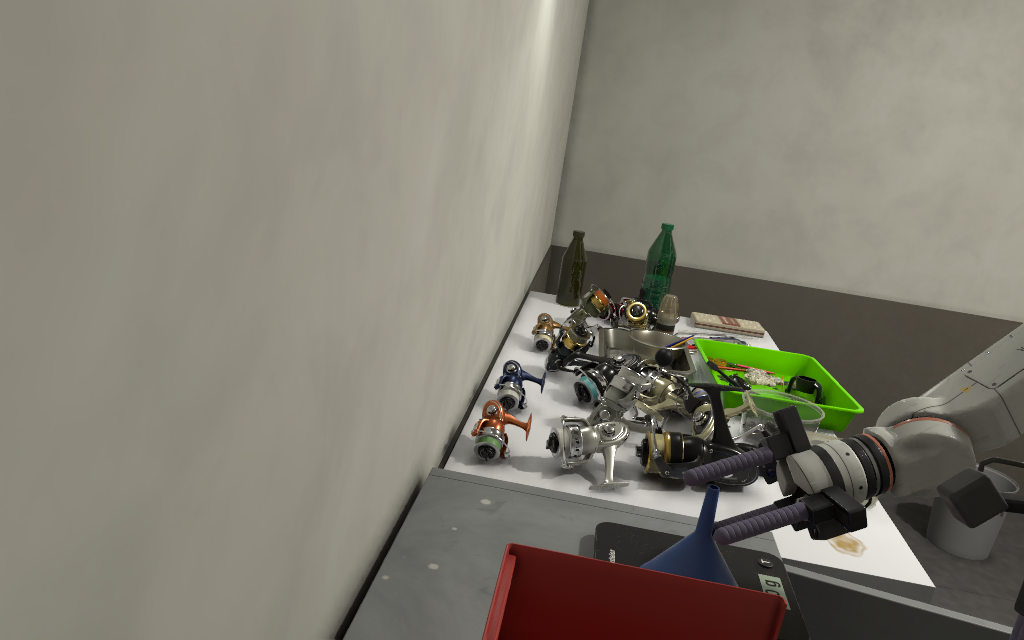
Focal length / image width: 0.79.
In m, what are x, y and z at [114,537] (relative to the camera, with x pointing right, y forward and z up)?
(-0.165, 0.339, -0.090)

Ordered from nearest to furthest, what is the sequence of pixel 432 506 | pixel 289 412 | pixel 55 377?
1. pixel 55 377
2. pixel 289 412
3. pixel 432 506

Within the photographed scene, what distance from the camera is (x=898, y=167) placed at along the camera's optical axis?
9.735 ft

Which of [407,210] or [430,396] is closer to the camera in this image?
[407,210]

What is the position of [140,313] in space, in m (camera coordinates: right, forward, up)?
(-0.150, 0.329, 0.003)

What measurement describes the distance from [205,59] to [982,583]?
2.962 metres

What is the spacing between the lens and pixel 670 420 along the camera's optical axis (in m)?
1.516

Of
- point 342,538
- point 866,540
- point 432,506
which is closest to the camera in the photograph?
point 342,538

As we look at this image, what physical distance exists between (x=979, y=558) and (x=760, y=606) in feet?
8.394

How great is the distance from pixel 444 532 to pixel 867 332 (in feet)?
8.630

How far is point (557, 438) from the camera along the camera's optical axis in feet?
4.004

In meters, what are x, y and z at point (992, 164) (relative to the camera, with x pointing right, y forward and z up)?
(1.727, 2.925, 0.559)

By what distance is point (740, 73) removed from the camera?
2.956 m

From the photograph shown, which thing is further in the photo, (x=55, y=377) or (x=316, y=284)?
(x=316, y=284)

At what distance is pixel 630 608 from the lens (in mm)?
692

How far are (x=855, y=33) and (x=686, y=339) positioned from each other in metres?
1.692

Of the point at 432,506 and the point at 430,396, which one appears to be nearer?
the point at 432,506

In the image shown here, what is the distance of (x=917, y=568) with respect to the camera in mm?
1111

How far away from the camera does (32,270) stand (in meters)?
0.261

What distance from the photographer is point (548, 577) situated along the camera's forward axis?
69.5 cm

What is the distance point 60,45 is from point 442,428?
0.976m

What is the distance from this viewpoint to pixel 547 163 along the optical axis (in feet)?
7.642

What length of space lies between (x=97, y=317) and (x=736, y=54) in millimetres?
2971
